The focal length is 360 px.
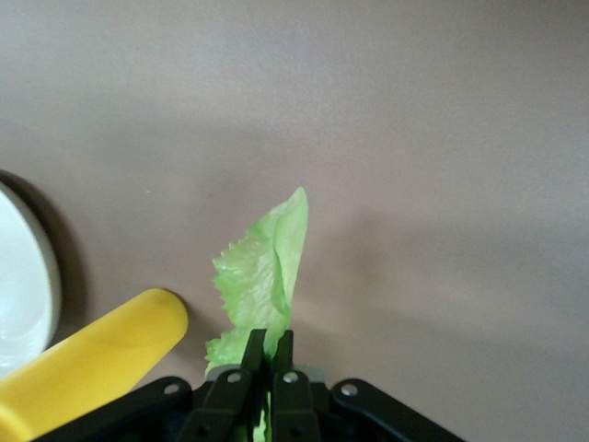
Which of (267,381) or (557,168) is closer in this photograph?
(267,381)

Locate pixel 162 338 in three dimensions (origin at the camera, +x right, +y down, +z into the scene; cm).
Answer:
(-9.1, 7.9, 24.1)

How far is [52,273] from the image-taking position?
275 millimetres

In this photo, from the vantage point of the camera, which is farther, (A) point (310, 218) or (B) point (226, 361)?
(A) point (310, 218)

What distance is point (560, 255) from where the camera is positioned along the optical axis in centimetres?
20.6

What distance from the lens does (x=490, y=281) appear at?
218 mm

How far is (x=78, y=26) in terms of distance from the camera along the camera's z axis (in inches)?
10.03

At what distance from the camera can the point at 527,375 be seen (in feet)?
0.73

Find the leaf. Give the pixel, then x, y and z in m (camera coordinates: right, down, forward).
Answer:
(268, 267), at (-0.014, 0.021, 0.169)

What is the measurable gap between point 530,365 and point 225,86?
265mm

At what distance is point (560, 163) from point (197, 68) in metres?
0.23

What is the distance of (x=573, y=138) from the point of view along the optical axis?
19.4 cm

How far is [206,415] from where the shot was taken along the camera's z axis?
0.09 meters

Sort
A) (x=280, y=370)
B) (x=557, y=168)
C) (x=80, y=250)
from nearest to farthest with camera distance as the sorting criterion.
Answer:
(x=280, y=370) → (x=557, y=168) → (x=80, y=250)

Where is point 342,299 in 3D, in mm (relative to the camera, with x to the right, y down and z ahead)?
(31, 52, 241)

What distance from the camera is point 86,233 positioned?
0.937 feet

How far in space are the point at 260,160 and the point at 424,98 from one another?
109 millimetres

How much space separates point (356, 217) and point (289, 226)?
0.08 metres
